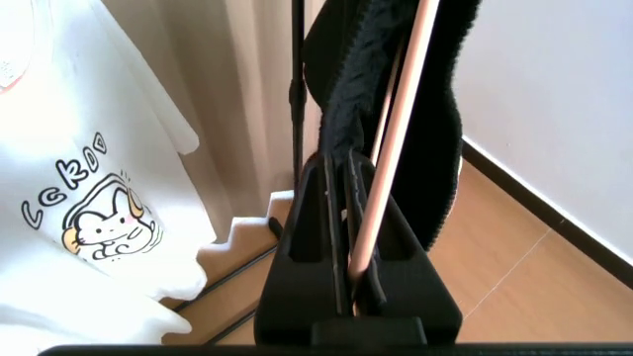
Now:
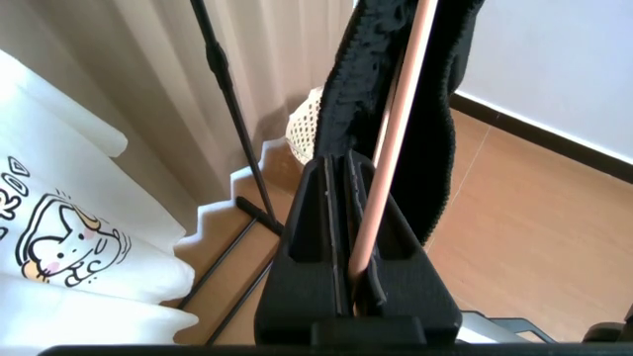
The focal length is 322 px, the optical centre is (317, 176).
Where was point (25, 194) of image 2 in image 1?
[94, 170]
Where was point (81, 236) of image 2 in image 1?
[122, 220]
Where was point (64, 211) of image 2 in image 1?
[118, 193]
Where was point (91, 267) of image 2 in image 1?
[119, 249]
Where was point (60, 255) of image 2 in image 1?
[98, 231]
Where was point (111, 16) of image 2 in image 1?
[218, 30]
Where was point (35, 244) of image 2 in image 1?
[82, 215]
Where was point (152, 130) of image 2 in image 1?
[217, 135]
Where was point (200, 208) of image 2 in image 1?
[235, 218]
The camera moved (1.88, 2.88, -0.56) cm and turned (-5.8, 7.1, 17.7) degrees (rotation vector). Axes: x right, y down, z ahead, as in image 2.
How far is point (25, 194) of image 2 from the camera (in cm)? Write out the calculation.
Match in image 1: (94, 170)
Lens distortion: too large to triangulate
Depth by eye ≈ 40.9 cm
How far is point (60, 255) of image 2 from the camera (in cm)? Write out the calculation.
Match in image 1: (98, 231)
Lens distortion: small
Without the rotation = (98, 231) rotated by (5.8, -7.1, -17.7) degrees = (66, 276)
Parallax in y = 276 − 255 = 21 px
Pixels from centre = 276 − 176 = 100 px
Depth = (focal length × move down − pixels from centre × move ahead) ÷ parallax = (322 × 2.88 − 100 × (-0.56)) ÷ 21 = (927.36 − (-56)) ÷ 21 = 983.36 ÷ 21 = 46.8 cm
